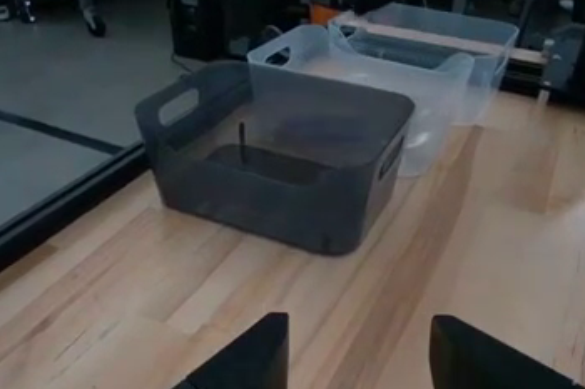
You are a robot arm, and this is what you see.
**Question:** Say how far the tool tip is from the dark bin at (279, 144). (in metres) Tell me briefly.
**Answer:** Right now, the dark bin at (279, 144) is 0.433 m from the gripper tips.

